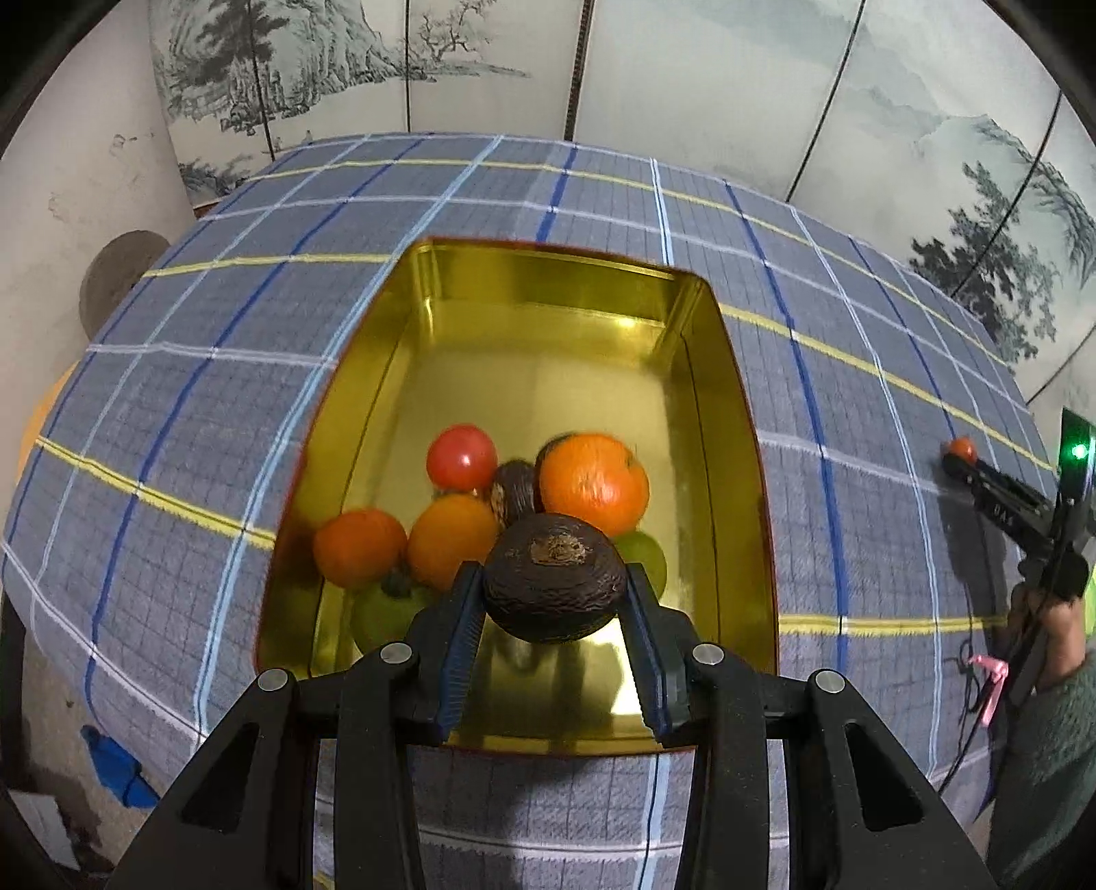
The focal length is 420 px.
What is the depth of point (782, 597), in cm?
17.8
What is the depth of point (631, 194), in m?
0.370
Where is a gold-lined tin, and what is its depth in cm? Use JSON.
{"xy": [740, 425], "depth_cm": 17.4}
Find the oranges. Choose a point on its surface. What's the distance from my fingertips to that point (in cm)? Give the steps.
Where the fingertips would meet: pixel (548, 572), depth ≈ 13.1 cm
Oranges: pixel (593, 483), depth ≈ 13.6 cm
Ahead = object depth - fingertip depth = 13.6 - 13.1 = 0.5 cm
Right of the fingertips ≈ 1.5 cm
Down from the fingertips ≈ -2.8 cm
Straight-line distance = sqrt(ahead^2 + right^2 + down^2) = sqrt(0.5^2 + 1.5^2 + (-2.8)^2) = 3.2 cm
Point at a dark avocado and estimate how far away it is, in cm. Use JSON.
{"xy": [555, 579], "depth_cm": 9.8}
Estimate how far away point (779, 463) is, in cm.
21.8
